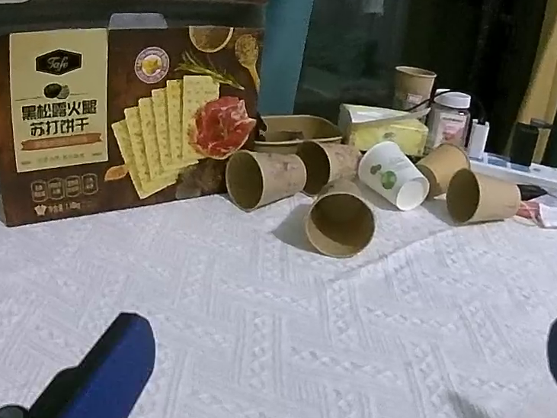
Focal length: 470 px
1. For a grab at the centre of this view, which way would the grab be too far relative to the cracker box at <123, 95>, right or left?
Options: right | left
right
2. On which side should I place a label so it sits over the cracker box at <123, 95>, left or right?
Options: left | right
left
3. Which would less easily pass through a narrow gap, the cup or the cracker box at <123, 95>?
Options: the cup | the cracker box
the cracker box
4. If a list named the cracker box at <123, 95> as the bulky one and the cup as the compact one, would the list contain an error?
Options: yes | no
no
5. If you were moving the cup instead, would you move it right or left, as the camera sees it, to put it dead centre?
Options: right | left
left
